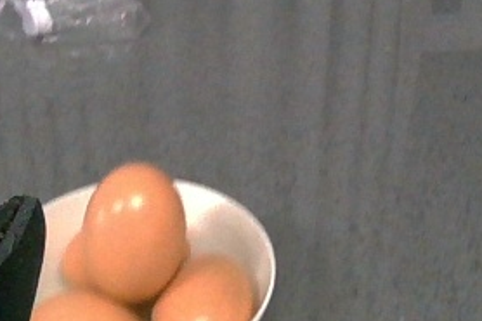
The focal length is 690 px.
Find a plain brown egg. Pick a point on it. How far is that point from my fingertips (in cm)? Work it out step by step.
Where the fingertips would meet: at (308, 222), depth ≈ 10.0 cm
Plain brown egg: at (136, 224), depth ≈ 27.3 cm
Forward = object depth − fingertip depth = 27.3 − 10.0 = 17.3 cm
Right of the fingertips ≈ -5.5 cm
Down from the fingertips ≈ 4.0 cm
Total distance = √(forward² + right² + down²) = √(17.3² + (-5.5)² + 4.0²) = 18.6 cm
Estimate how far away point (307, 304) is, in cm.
33.6
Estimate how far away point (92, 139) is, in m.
0.46
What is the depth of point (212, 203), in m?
0.33
